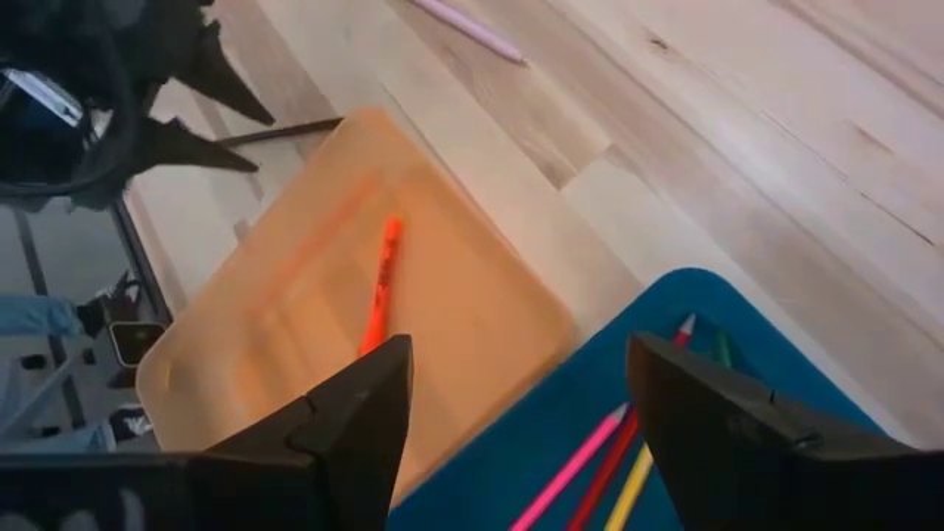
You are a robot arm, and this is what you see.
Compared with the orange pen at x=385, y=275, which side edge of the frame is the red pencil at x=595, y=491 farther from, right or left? left
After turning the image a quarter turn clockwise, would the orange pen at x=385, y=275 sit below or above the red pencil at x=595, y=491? above
